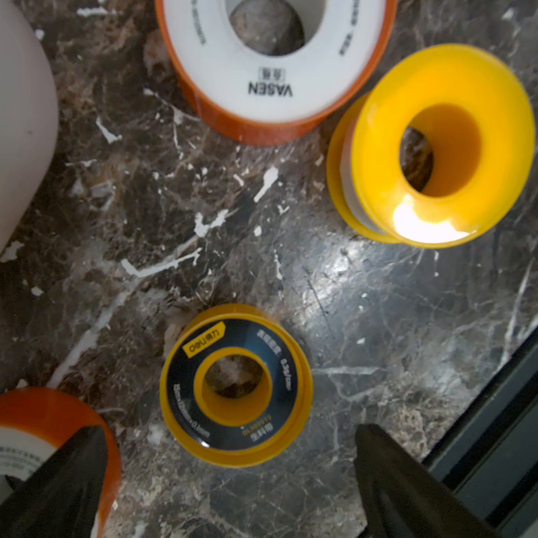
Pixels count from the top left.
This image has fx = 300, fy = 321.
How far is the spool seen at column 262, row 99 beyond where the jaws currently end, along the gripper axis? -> 0.044 meters
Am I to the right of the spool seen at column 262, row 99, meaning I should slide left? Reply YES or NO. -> NO
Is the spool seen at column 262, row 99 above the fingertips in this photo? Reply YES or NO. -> YES
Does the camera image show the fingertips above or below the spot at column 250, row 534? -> above
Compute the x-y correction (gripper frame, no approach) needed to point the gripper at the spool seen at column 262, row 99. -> 0.011 meters right, 0.089 meters up
